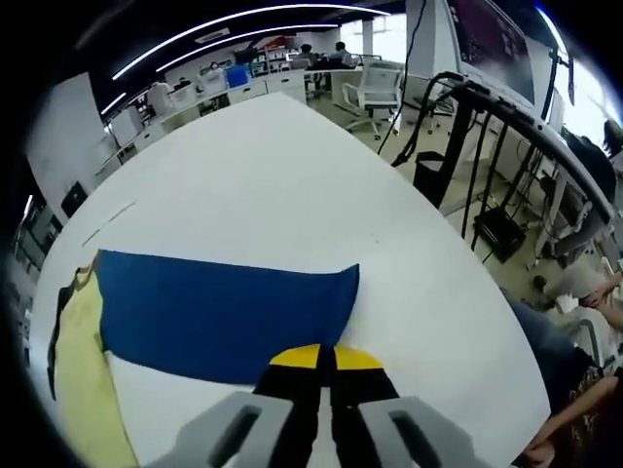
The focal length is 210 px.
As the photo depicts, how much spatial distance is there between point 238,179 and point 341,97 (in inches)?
126.66

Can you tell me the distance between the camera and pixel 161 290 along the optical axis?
16.3cm

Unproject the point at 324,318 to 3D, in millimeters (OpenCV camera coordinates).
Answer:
(2, 48, 139)

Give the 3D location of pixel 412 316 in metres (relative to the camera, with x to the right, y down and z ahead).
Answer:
(0.072, 0.052, 0.146)

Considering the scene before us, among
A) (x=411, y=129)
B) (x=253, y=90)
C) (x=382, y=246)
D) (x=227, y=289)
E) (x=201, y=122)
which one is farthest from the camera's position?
(x=411, y=129)

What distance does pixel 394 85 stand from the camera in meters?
1.575

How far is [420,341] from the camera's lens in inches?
5.23

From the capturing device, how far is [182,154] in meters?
0.409

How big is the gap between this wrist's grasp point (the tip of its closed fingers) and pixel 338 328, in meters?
0.004

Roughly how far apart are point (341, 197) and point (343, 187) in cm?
1.9

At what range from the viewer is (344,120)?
90.99 inches

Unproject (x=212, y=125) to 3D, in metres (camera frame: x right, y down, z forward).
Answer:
(-0.369, -0.423, 0.526)

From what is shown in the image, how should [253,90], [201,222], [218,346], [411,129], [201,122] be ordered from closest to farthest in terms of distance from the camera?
[218,346], [201,222], [201,122], [253,90], [411,129]

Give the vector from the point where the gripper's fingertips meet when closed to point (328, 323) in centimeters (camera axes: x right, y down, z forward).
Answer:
(-0.7, -0.5, 0.8)

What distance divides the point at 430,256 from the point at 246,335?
0.570 ft

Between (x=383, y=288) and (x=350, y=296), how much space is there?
35 mm

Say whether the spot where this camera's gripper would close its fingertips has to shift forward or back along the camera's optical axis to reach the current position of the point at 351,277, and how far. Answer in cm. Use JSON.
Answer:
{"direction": "forward", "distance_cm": 2.9}

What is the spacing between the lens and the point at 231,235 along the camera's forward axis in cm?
21.3

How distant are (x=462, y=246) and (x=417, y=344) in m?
0.117

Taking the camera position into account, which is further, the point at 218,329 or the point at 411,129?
the point at 411,129

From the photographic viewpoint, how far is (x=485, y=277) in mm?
155

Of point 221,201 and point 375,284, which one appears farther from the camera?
point 221,201

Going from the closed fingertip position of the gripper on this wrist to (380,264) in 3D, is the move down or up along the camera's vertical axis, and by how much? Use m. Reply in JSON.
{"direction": "up", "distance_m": 0.043}

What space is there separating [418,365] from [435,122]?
11.824 feet

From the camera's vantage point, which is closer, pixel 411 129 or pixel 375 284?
pixel 375 284

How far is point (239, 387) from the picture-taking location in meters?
0.120

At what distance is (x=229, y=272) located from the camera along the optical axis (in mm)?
171
